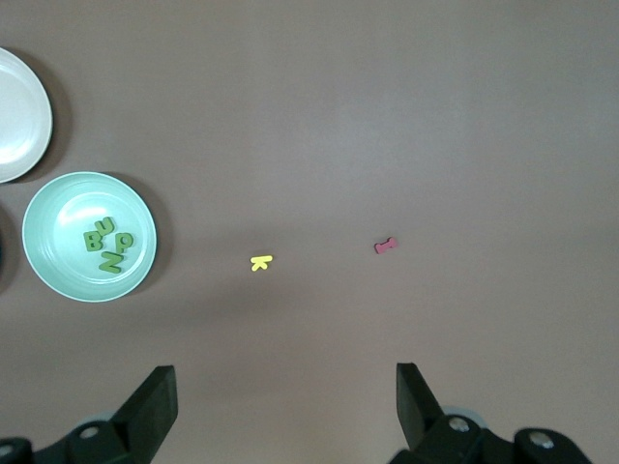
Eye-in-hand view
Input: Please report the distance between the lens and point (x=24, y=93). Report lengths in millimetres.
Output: Estimated at 543 mm.
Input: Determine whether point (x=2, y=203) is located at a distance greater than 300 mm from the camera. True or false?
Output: True
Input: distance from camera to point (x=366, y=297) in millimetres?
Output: It's 610 mm away.
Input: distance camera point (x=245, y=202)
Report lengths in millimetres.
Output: I'd estimate 583 mm.
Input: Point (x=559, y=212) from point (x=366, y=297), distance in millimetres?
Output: It's about 342 mm.
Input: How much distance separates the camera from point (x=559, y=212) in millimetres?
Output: I'd say 600 mm.
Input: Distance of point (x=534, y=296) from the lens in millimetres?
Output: Depth: 618 mm.
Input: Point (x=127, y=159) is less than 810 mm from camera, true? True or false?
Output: True
